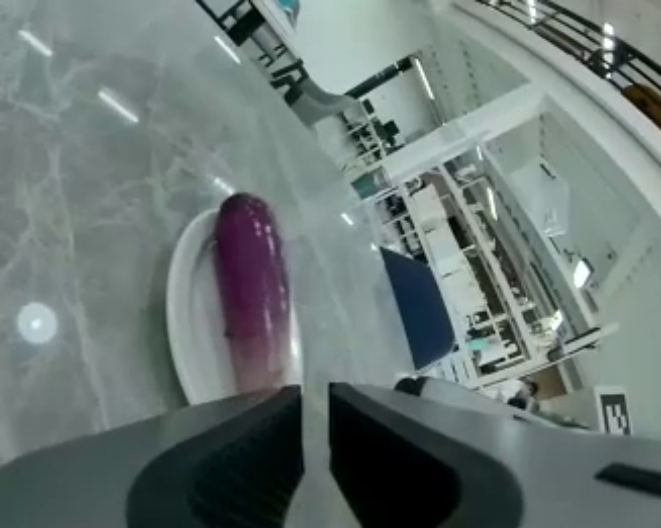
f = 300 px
Question: how far away is the spot at pixel <148, 49> from the spot at pixel <79, 140>
I need it in centimetres.
Answer: Around 16 cm

Question: I'd like to know which is nearer the camera: the spot at pixel <77, 33> or the spot at pixel <69, 423>.
Answer: The spot at pixel <69, 423>

Question: quick q: the spot at pixel <148, 49> farther from cam than the spot at pixel <128, 241>? Return a boolean.
Answer: True

Question: Depth estimate for the spot at pixel <411, 211>, please. I need it in centimetres.
Answer: Around 276 cm

